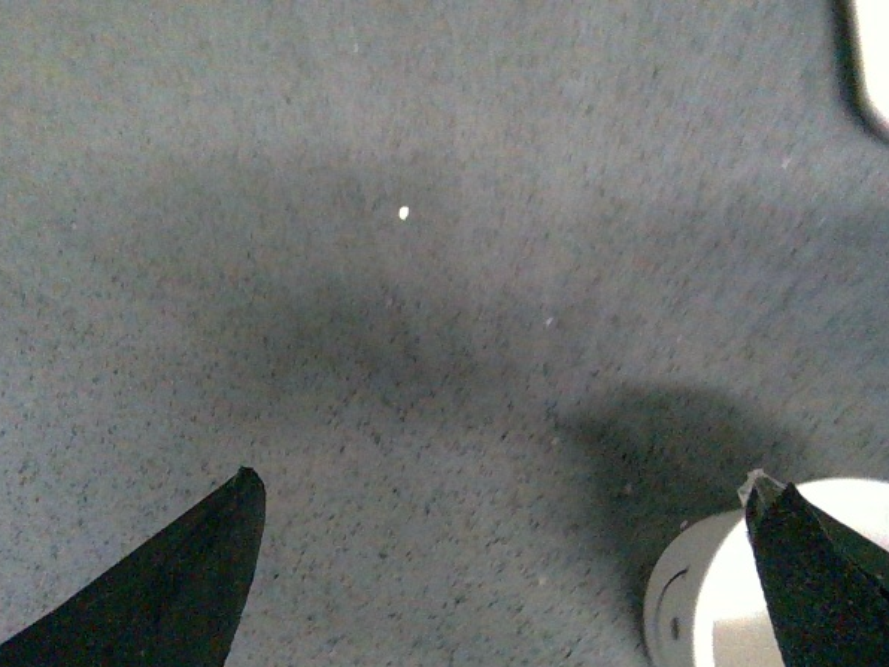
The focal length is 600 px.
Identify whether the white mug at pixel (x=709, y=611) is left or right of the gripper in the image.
right
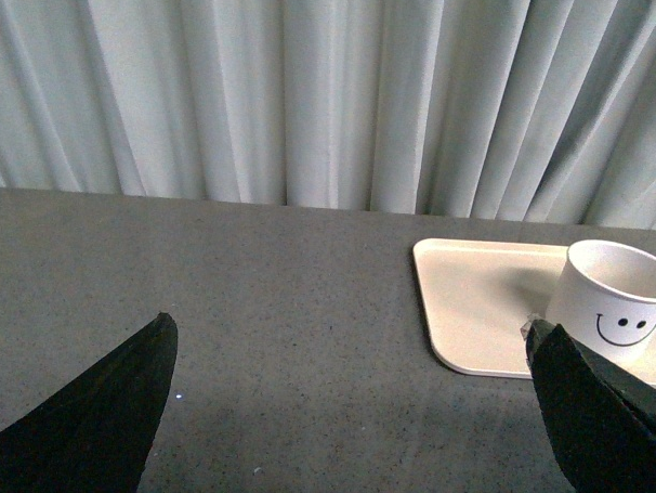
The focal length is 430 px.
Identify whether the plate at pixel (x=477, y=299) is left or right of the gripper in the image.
right
